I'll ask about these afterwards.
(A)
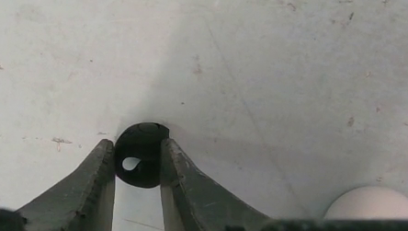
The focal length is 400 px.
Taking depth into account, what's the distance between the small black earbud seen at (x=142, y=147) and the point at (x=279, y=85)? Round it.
About 6 cm, straight-line.
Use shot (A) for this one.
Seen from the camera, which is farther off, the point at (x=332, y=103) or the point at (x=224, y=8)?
The farther one is the point at (x=332, y=103).
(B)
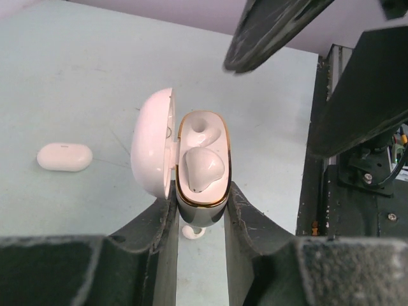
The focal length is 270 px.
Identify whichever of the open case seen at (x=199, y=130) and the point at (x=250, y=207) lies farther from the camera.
It would be the open case seen at (x=199, y=130).
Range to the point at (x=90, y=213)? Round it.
Depth: 32 cm.
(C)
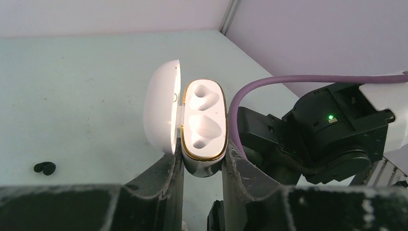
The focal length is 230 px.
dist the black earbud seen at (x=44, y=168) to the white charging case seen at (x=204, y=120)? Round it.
Roughly 34 cm in a straight line.
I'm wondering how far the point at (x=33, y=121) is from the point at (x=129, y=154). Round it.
They're about 17 cm apart.
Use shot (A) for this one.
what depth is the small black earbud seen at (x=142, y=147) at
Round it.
The camera is 15 cm from the small black earbud seen at (x=142, y=147).
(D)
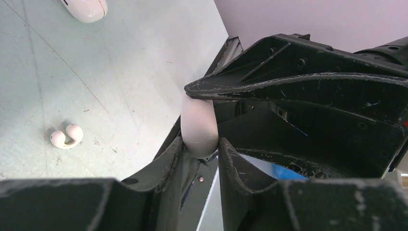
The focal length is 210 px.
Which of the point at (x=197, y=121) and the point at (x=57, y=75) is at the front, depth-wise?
The point at (x=197, y=121).
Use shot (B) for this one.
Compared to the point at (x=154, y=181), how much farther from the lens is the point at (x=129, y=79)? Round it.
Roughly 40 cm.
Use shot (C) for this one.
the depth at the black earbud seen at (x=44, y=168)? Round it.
Around 35 cm.
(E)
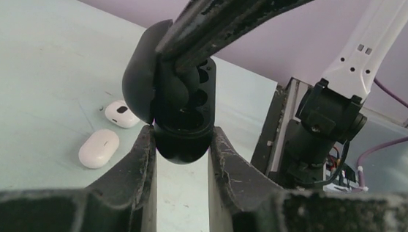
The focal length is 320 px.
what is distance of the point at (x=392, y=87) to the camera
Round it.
75 cm from the camera.
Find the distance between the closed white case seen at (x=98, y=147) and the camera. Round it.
The camera is 41 cm from the closed white case seen at (x=98, y=147).
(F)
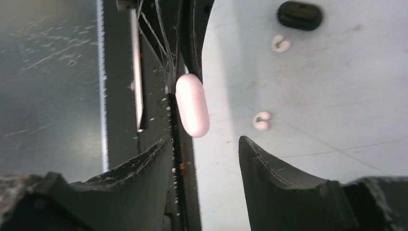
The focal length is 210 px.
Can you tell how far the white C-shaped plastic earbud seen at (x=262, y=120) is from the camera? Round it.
The camera is 30 cm from the white C-shaped plastic earbud seen at (x=262, y=120).
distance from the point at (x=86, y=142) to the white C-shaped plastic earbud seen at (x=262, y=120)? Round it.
Just about 31 cm.
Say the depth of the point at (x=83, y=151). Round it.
The camera is 37 cm from the point at (x=83, y=151).
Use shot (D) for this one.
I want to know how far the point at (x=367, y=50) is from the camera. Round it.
Depth: 15 cm.
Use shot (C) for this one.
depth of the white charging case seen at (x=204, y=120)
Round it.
It's about 12 cm away.
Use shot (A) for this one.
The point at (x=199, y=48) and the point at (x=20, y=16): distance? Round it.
Roughly 7 cm.
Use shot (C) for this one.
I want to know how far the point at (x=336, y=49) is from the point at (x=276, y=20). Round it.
Around 23 cm, point to point.
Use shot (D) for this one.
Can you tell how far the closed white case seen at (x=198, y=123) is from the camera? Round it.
It's 13 cm away.
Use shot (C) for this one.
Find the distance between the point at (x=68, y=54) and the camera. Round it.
Its depth is about 55 cm.
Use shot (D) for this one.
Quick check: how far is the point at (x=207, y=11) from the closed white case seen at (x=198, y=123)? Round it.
Roughly 45 cm in a straight line.
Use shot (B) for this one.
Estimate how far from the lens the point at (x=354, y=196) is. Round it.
35 cm from the camera.
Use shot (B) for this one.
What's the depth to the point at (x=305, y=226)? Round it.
It's about 33 cm away.
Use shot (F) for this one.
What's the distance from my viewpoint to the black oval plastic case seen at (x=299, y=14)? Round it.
Maybe 30 cm.
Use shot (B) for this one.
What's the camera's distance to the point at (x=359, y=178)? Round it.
The camera is 36 cm from the point at (x=359, y=178).
